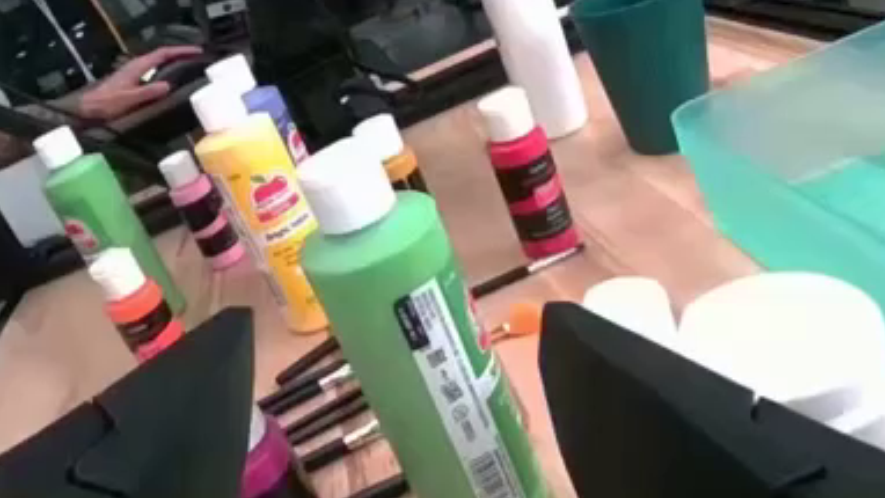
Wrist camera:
Suppose a leash fixed at the camera lets a toy go as far as the yellow plastic bottle located at (244, 158) at most. Could the toy get to the white cap located at (341, 174)?
yes
If I tell someone to run a cable straight from the camera to one object, which needs less cable, the tall green plastic paint bottle located at (383, 272) or the yellow plastic bottle located at (244, 158)?
the tall green plastic paint bottle
The yellow plastic bottle located at (244, 158) is not as close as the tall green plastic paint bottle located at (383, 272) to which side edge of the photo, left or right?
right
In standard pixel coordinates, does the tall green plastic paint bottle located at (383, 272) have a larger x-coordinate than the yellow plastic bottle located at (244, 158)?
yes
